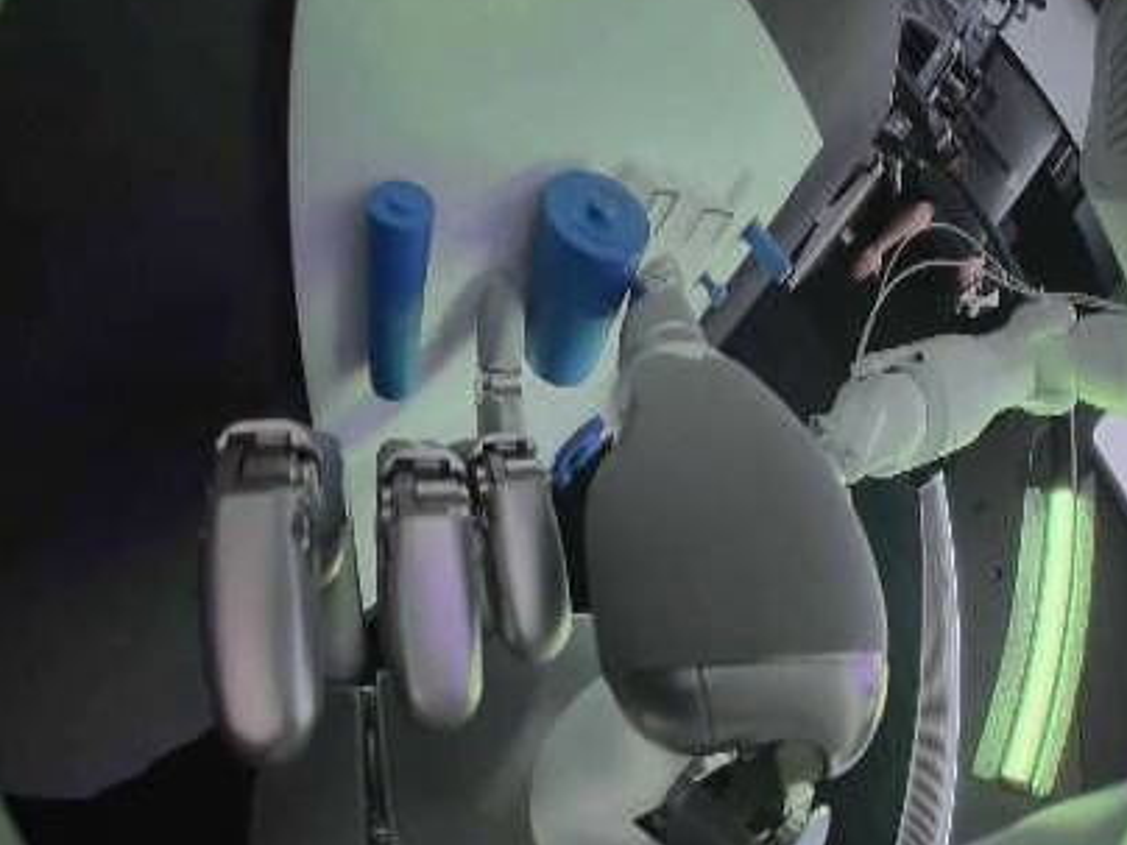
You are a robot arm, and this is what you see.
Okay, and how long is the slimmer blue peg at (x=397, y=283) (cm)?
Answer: 4.7
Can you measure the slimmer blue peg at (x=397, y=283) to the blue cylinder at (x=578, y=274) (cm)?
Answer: 5.4
